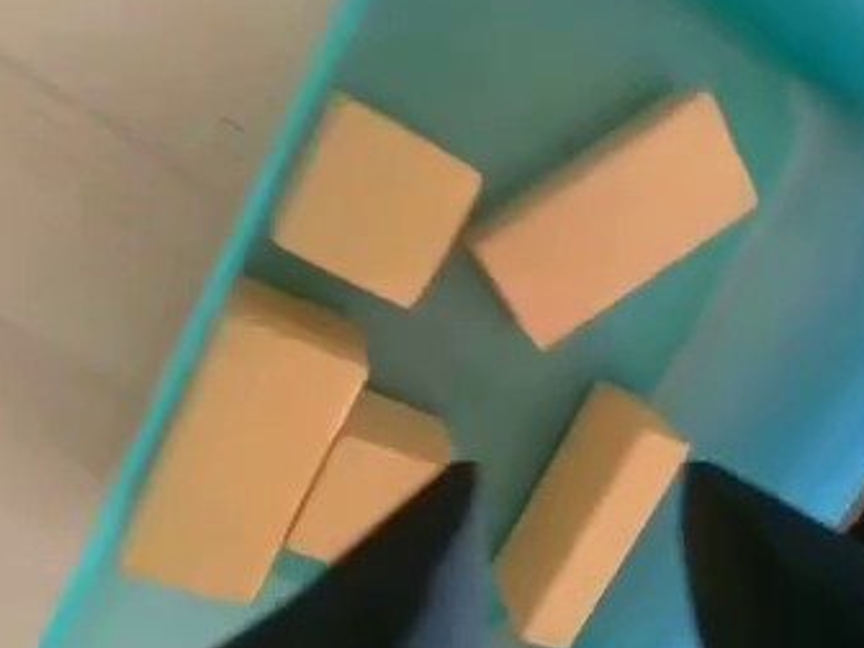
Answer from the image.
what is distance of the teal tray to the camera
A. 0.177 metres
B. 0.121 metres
A
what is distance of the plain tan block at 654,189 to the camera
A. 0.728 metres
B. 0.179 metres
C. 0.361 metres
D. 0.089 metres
B
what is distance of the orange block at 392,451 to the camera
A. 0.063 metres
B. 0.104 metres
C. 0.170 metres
C
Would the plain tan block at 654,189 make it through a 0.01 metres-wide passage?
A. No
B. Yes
A
